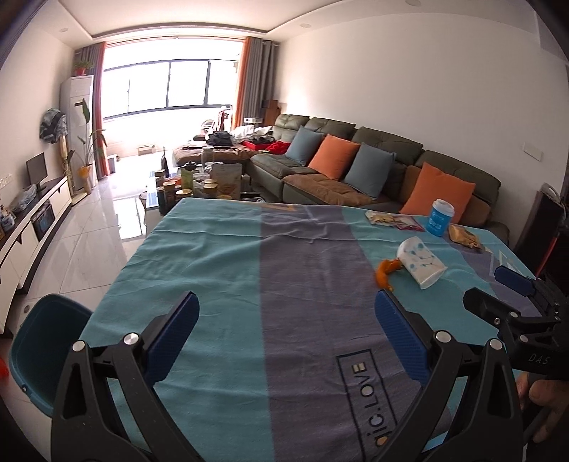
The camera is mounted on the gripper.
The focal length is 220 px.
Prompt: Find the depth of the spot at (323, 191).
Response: The camera is 150.1 centimeters from the spot at (323, 191).

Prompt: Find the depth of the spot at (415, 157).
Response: The camera is 147.8 centimeters from the spot at (415, 157).

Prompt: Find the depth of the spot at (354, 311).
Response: The camera is 23.6 centimeters from the spot at (354, 311).

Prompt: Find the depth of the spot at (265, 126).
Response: The camera is 335.8 centimeters from the spot at (265, 126).

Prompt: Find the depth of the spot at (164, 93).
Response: The camera is 354.8 centimeters from the spot at (164, 93).

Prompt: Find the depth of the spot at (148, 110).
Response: The camera is 350.1 centimeters from the spot at (148, 110).

